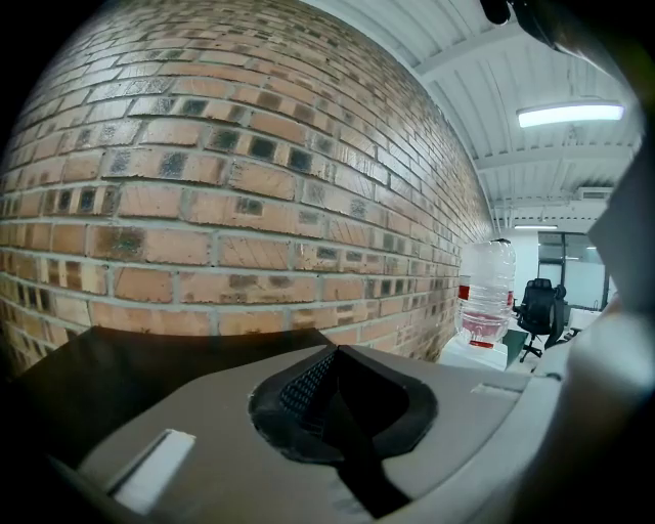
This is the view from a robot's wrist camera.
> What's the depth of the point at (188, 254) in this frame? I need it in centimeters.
Roughly 17.7 cm.
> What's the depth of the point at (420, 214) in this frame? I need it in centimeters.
Roughly 49.1 cm.
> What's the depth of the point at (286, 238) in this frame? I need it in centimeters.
Roughly 25.7 cm.
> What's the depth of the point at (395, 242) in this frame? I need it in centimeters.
Roughly 41.7 cm.
